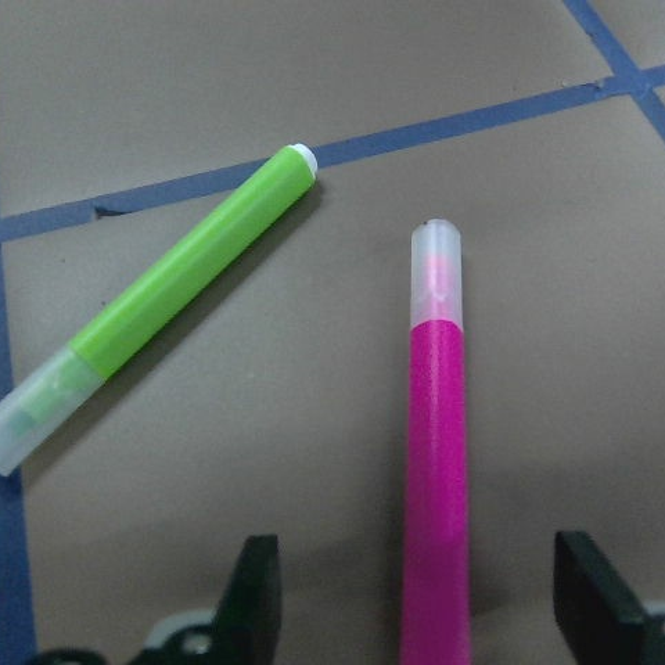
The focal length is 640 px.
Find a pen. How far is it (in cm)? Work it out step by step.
Location: (24, 419)
Edges: (128, 287), (163, 326)
Size in pixels = √((163 - 128)² + (326 - 287)²) = 52 px
True size ≈ 1.5 cm
Distance = focal length · true size / size in pixels = 640 · 1.5 / 52 = 18.5 cm
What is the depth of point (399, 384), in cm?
19.0
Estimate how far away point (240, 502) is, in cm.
17.4
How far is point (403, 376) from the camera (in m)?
0.19
